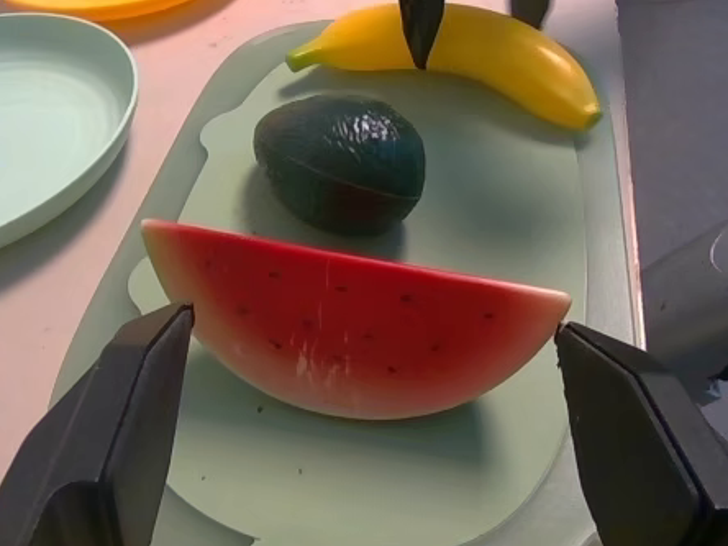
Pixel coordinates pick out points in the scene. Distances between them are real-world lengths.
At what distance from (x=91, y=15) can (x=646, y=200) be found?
1.159 metres

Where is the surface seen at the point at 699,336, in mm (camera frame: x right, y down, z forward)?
(234, 45, 468)

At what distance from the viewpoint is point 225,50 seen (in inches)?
15.38

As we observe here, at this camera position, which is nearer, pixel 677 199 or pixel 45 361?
pixel 45 361

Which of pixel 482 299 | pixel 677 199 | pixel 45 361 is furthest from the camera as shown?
pixel 677 199

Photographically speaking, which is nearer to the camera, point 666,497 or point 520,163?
point 666,497

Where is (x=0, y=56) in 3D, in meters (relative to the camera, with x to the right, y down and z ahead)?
(-0.217, -0.130, 0.379)

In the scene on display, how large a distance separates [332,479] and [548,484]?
70 mm

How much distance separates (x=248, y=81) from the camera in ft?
1.212

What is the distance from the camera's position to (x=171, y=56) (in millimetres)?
389

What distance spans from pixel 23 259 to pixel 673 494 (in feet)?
0.929

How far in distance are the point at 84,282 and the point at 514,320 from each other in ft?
0.624

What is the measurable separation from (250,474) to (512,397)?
9.5 cm

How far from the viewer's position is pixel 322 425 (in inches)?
8.84

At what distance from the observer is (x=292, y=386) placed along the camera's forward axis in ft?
0.674

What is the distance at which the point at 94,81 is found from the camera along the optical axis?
1.208 ft

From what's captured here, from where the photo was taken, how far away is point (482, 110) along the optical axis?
13.48 inches

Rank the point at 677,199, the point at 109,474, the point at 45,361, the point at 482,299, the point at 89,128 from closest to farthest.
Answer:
the point at 109,474 → the point at 482,299 → the point at 45,361 → the point at 89,128 → the point at 677,199

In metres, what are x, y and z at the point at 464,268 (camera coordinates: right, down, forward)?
(0.041, -0.002, 0.273)

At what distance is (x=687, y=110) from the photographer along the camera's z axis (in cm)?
146.8

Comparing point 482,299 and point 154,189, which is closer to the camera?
point 482,299

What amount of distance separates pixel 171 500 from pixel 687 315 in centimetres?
39.2

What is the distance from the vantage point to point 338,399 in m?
0.205
